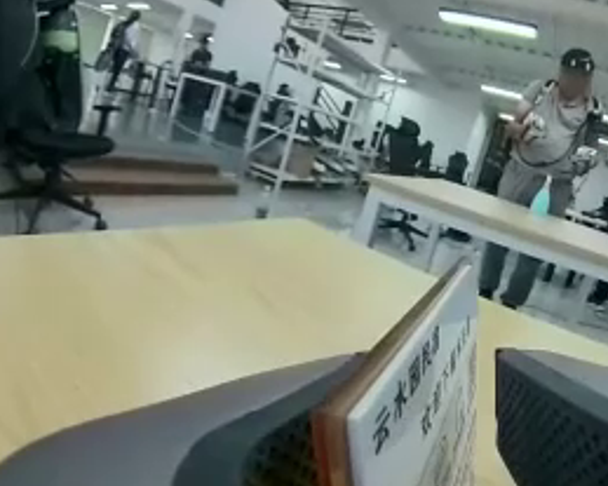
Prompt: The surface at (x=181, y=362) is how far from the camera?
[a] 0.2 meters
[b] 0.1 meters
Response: [a]

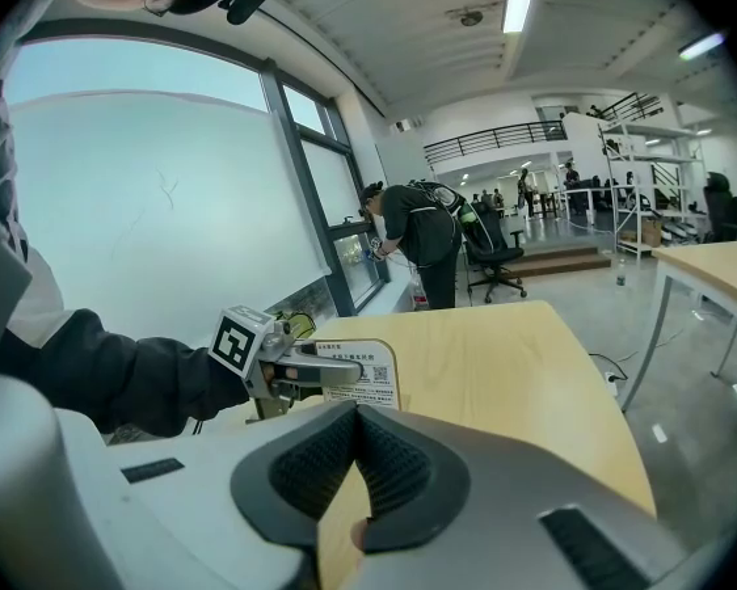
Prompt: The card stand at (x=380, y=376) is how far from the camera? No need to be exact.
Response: 0.2 meters.

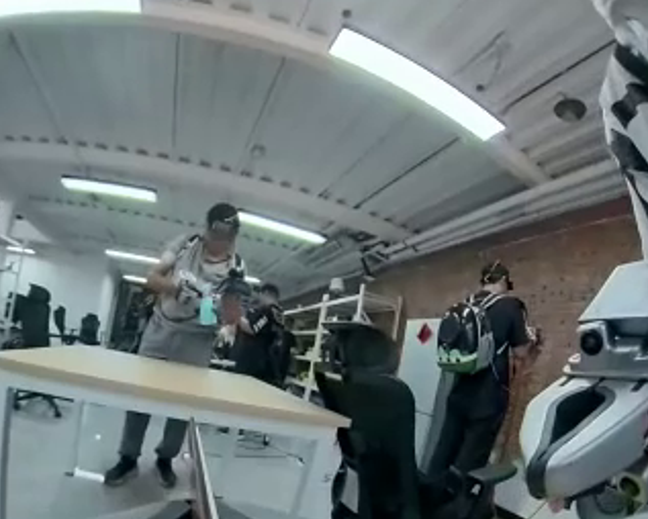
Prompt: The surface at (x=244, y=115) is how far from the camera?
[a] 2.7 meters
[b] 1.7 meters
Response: [a]

